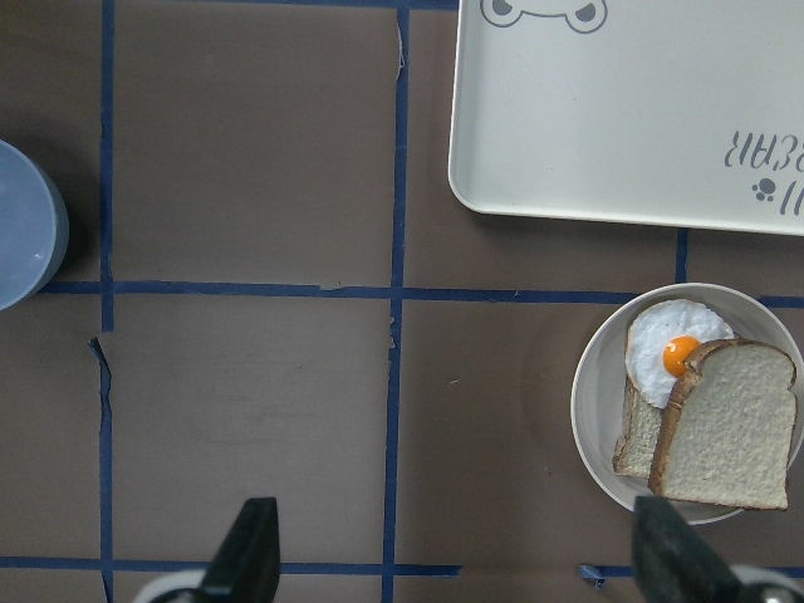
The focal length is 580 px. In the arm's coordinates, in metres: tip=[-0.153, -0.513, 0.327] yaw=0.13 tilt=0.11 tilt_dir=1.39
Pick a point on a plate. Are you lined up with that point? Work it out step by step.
Plate: at (596, 402)
Where the gripper would land: (410, 369)
Offset right in the picture ≈ 0.154 m
Offset up in the picture ≈ -0.031 m
Picture right, in the arm's axes = (cos(yaw), sin(yaw)) = (cos(0.13), sin(0.13)) = (0.992, 0.130)
Picture up, in the arm's axes = (-sin(yaw), cos(yaw)) = (-0.130, 0.992)
Move = offset right · picture right + offset up · picture up = 0.154 · (0.992, 0.130) + (-0.031) · (-0.130, 0.992) = (0.157, -0.011) m
Goal = tip + move = (-0.153, -0.513) + (0.157, -0.011) = (0.004, -0.524) m
Length of the move = √(0.157² + (-0.011)²) = 0.157 m
Lined up (within 0.02 m)? 0.157 ≥ 0.02, so no
